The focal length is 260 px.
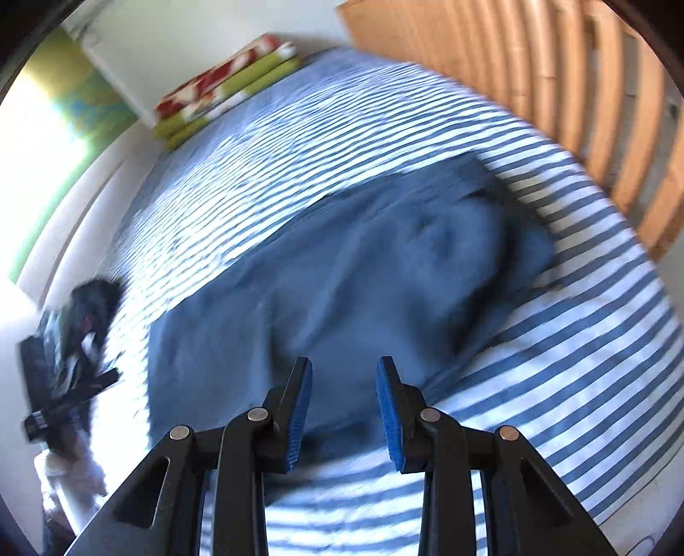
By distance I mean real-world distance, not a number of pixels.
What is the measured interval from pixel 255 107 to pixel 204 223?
716mm

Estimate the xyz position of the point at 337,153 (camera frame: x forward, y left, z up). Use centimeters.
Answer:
(38.0, 1.3, 23.4)

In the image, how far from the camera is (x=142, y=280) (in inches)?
17.78

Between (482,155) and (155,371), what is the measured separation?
527 millimetres

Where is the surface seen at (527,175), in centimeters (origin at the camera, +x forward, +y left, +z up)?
(25.2, -23.0, 15.7)

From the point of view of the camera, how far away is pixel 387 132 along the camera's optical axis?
0.371m

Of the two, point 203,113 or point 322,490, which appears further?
point 203,113

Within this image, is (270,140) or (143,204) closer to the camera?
(270,140)

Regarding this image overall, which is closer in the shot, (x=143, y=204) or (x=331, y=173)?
(x=331, y=173)

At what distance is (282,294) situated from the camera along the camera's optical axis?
0.244 metres

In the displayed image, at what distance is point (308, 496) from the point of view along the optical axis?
0.566 ft

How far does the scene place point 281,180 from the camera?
393 millimetres

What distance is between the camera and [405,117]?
38.2 centimetres

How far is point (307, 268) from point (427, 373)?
0.142 m

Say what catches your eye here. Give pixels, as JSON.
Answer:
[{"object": "wooden slatted rail", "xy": [599, 107]}]

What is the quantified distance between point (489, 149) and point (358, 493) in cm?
42.4

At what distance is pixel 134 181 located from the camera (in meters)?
1.125

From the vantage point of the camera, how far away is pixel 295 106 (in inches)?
23.20
